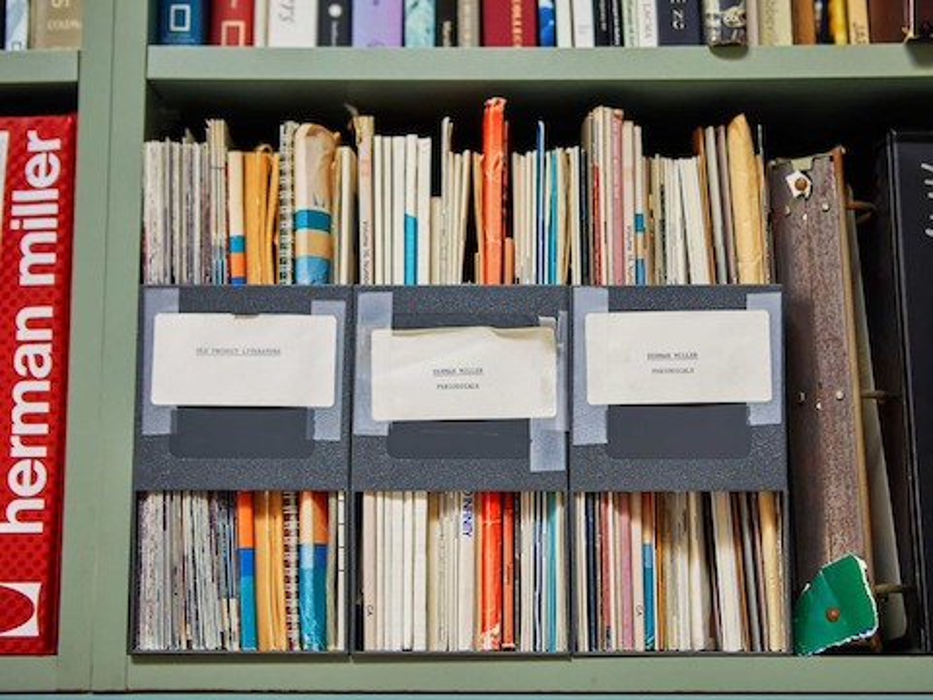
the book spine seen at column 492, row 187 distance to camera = 997 mm
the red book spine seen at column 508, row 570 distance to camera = 974 mm
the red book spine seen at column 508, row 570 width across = 6 mm
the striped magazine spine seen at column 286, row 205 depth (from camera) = 1002 mm
